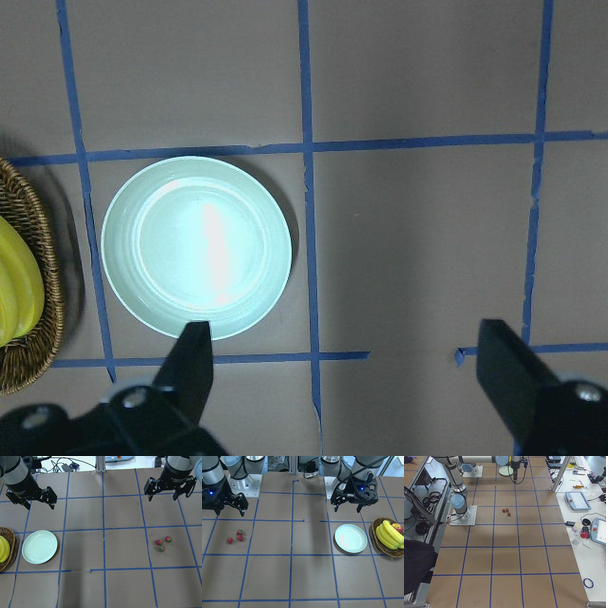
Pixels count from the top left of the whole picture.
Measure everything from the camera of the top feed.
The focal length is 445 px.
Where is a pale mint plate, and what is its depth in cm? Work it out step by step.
Location: (195, 248)
Edges: (100, 241), (292, 254)
Apparent span = sqrt((292 - 100)^2 + (254 - 241)^2) = 192 px
Real span ≈ 20.0 cm
Depth = focal length * real span / apparent span = 445 * 20.0 / 192 = 46.4 cm
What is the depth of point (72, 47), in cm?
44.4
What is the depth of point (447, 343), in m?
0.505
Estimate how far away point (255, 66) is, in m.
0.446
